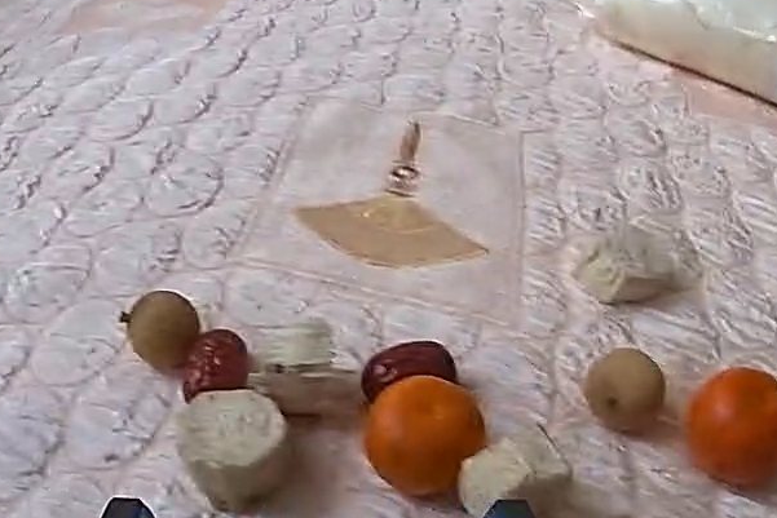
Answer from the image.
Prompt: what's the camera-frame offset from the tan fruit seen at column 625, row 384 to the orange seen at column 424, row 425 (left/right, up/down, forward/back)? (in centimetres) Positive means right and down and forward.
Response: (-6, 1, -1)

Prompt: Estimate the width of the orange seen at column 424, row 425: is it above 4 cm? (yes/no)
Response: No.

